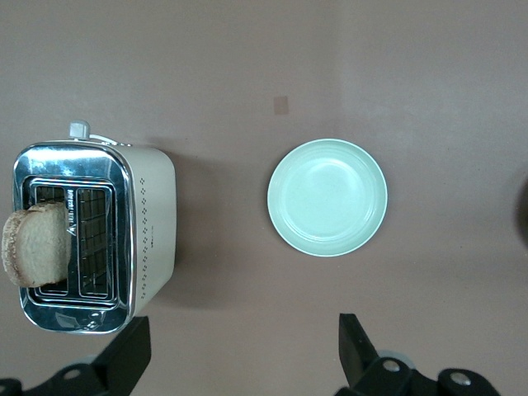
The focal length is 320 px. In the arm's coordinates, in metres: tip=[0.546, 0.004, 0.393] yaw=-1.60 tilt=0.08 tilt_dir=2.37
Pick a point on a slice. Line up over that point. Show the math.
Slice: at (35, 237)
Going straight down, the gripper lands at: (272, 205)
Error right in the picture ~ -0.271 m
Error up in the picture ~ -0.006 m
Picture right, in the arm's axes = (cos(yaw), sin(yaw)) = (cos(-1.60), sin(-1.60)) = (-0.029, -1.000)
Picture up, in the arm's axes = (-sin(yaw), cos(yaw)) = (1.000, -0.029)
Move = error right * picture right + error up * picture up = -0.271 * (-0.029, -1.000) + (-0.006) * (1.000, -0.029) = (0.002, 0.271) m
Target = tip + move = (0.546, 0.004) + (0.002, 0.271) = (0.548, 0.275) m
Distance to move = sqrt(0.002**2 + 0.271**2) = 0.271 m
Lined up to begin with (within 0.02 m)? 0.271 >= 0.02, so no
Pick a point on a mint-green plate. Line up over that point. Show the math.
Mint-green plate: at (327, 191)
Going straight down, the gripper lands at: (272, 205)
Error right in the picture ~ 0.092 m
Error up in the picture ~ 0.020 m
Picture right, in the arm's axes = (cos(yaw), sin(yaw)) = (cos(-1.60), sin(-1.60)) = (-0.029, -1.000)
Picture up, in the arm's axes = (-sin(yaw), cos(yaw)) = (1.000, -0.029)
Move = error right * picture right + error up * picture up = 0.092 * (-0.029, -1.000) + 0.020 * (1.000, -0.029) = (0.017, -0.093) m
Target = tip + move = (0.546, 0.004) + (0.017, -0.093) = (0.563, -0.089) m
Distance to move = sqrt(0.017**2 + (-0.093)**2) = 0.095 m
Lined up to begin with (within 0.02 m)? 0.095 >= 0.02, so no
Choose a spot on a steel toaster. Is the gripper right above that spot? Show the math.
Steel toaster: at (116, 187)
Going straight down, the gripper lands at: (272, 205)
Error right in the picture ~ -0.181 m
Error up in the picture ~ 0.049 m
Picture right, in the arm's axes = (cos(yaw), sin(yaw)) = (cos(-1.60), sin(-1.60)) = (-0.029, -1.000)
Picture up, in the arm's axes = (-sin(yaw), cos(yaw)) = (1.000, -0.029)
Move = error right * picture right + error up * picture up = -0.181 * (-0.029, -1.000) + 0.049 * (1.000, -0.029) = (0.054, 0.180) m
Target = tip + move = (0.546, 0.004) + (0.054, 0.180) = (0.600, 0.184) m
Distance to move = sqrt(0.054**2 + 0.180**2) = 0.188 m
Lined up (within 0.02 m)? 0.188 >= 0.02, so no
